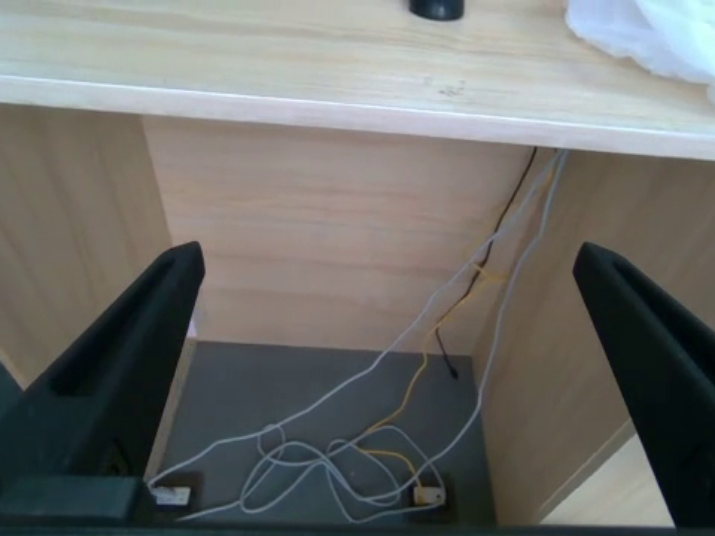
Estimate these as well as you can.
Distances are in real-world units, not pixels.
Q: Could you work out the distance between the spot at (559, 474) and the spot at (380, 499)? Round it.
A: 41 cm
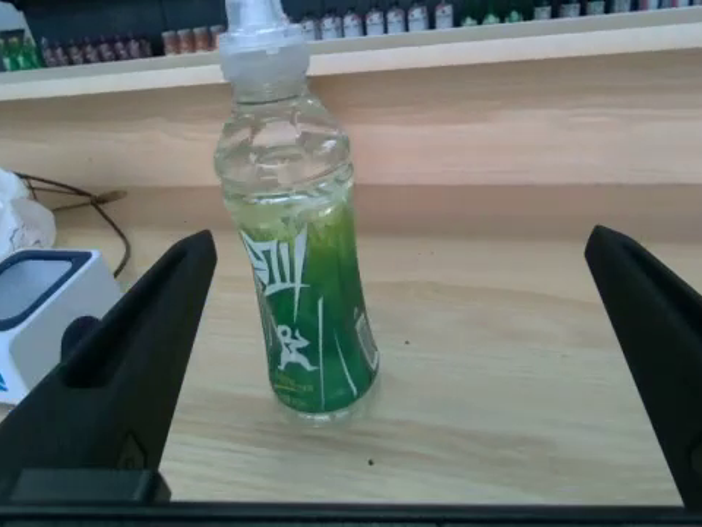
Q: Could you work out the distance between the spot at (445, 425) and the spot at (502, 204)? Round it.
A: 30 cm
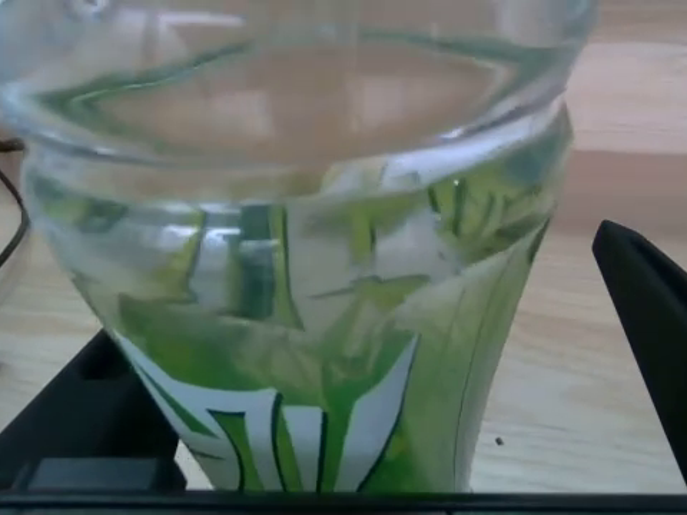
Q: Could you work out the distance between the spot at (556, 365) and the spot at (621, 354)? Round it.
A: 3 cm
